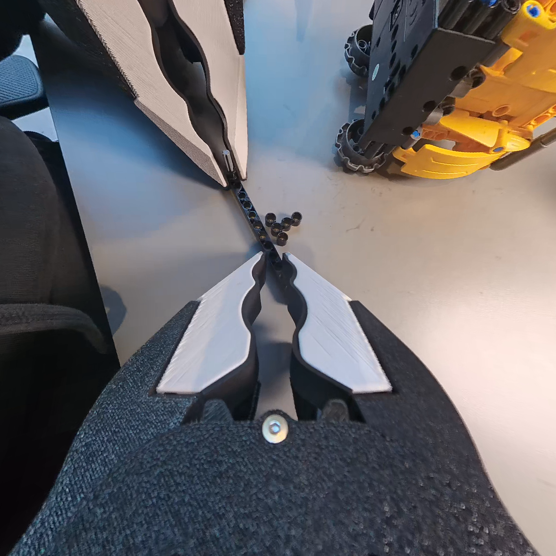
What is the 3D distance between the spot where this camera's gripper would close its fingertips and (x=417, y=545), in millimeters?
131

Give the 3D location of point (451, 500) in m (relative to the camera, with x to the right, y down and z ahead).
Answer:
(0.031, 0.040, 0.042)

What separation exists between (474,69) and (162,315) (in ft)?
0.670

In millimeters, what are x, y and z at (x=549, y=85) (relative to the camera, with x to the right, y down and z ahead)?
(108, -77, 93)

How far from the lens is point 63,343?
130 mm

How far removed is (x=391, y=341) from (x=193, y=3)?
0.177 meters

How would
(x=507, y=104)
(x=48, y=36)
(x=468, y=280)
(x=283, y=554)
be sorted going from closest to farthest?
1. (x=283, y=554)
2. (x=507, y=104)
3. (x=468, y=280)
4. (x=48, y=36)

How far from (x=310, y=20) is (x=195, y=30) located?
15.4 cm

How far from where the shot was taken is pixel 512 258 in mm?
171

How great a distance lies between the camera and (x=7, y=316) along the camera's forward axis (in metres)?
0.097

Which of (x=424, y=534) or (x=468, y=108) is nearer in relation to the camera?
(x=424, y=534)

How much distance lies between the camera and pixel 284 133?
182mm

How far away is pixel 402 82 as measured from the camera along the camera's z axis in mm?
104

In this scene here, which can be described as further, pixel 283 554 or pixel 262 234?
pixel 262 234

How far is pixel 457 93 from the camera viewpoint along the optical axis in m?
0.106

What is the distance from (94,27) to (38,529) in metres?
0.178

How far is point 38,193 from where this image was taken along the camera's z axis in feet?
0.457

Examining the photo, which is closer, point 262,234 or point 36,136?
point 262,234

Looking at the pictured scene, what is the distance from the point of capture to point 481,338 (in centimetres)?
15.8

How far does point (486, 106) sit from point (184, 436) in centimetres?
19.9

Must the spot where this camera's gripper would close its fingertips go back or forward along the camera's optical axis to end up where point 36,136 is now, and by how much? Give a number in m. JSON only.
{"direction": "forward", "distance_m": 0.033}

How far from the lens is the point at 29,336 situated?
4.62 inches

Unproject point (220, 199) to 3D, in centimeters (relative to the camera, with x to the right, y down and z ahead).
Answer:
(-4.1, -5.6, 16.8)

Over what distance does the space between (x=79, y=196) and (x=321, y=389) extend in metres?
0.199

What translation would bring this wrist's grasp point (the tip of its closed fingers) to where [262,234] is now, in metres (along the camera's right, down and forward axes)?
(-0.010, -0.016, 0.007)

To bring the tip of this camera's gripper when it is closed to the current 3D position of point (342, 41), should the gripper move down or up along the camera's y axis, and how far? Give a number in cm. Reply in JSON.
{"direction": "up", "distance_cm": 19.2}

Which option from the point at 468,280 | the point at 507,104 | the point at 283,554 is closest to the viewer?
the point at 283,554
